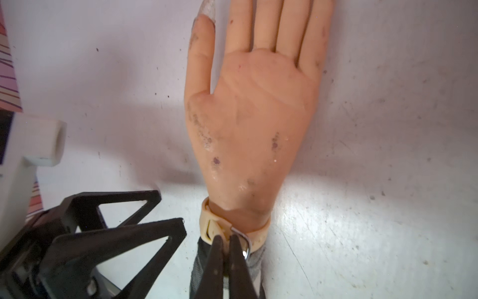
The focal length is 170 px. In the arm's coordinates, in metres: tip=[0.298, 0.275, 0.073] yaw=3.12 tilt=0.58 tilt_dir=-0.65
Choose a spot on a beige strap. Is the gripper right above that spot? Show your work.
Beige strap: pixel (209, 221)
Where the gripper would land: (245, 229)
Error right in the image ≈ -0.020 m
Error up in the image ≈ 0.006 m
Image right, in the arm's axes = (cos(yaw), sin(yaw)) = (cos(3.12), sin(3.12)) = (-1.000, 0.022)
Image up, in the arm's axes = (-sin(yaw), cos(yaw)) = (-0.022, -1.000)
Move = error right · image right + error up · image up = -0.020 · (-1.000, 0.022) + 0.006 · (-0.022, -1.000) = (0.020, -0.006) m
Target = tip + move = (0.298, 0.275) + (0.020, -0.006) = (0.318, 0.269) m
Length of the move = √(0.020² + (-0.006)²) = 0.021 m
Lined up (within 0.02 m)? 0.021 ≥ 0.02, so no
